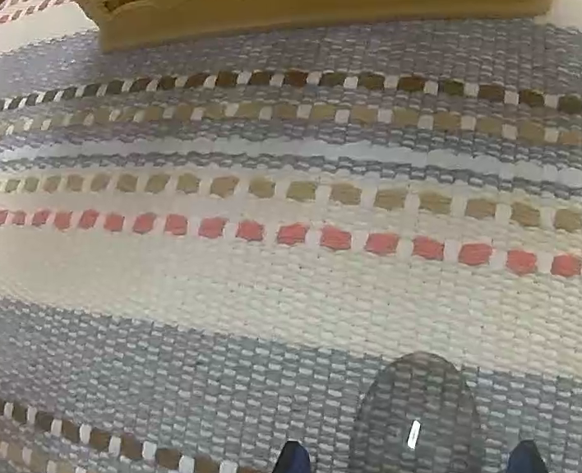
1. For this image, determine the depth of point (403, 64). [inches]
Roughly 6.5 inches.
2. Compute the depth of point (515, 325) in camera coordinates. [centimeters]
Roughly 12.4 centimeters.
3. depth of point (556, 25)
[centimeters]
Roughly 15.9 centimeters.
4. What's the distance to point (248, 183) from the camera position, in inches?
Roughly 6.4 inches.
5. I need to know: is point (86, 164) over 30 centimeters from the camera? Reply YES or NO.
NO.
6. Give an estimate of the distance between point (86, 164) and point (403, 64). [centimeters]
Roughly 12.1 centimeters.
